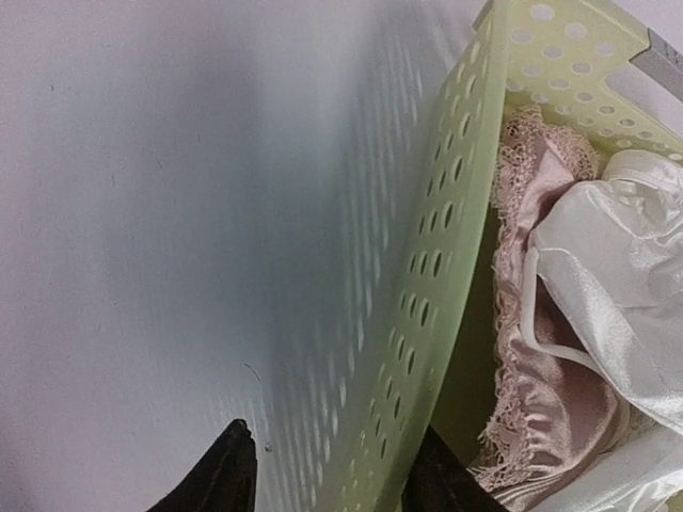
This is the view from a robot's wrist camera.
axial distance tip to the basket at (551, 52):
6.5 cm
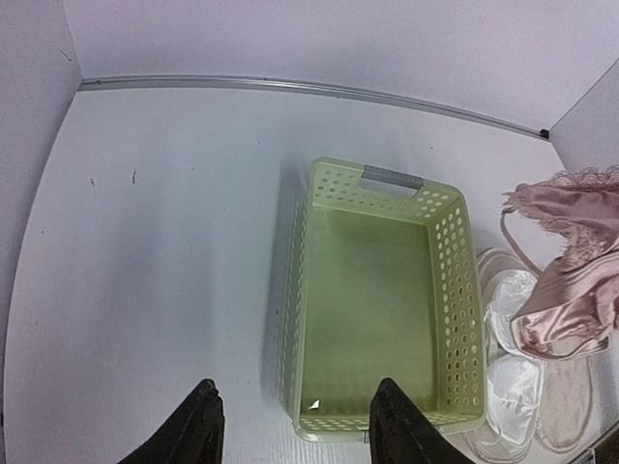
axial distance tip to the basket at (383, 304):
25.5 cm
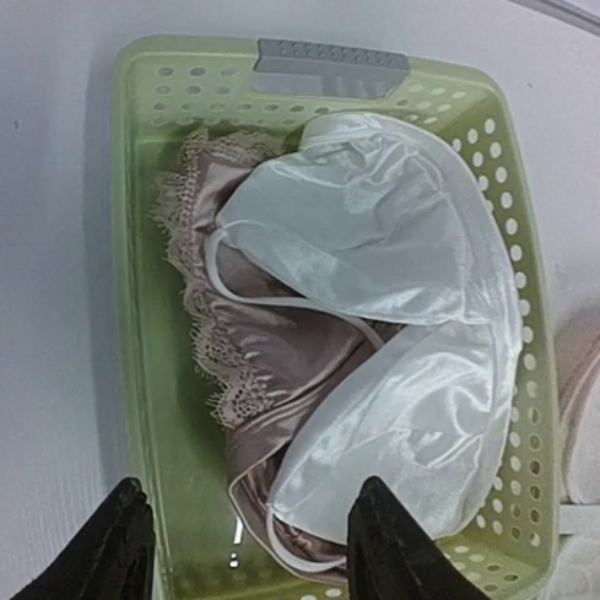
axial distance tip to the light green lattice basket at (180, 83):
16.8 cm
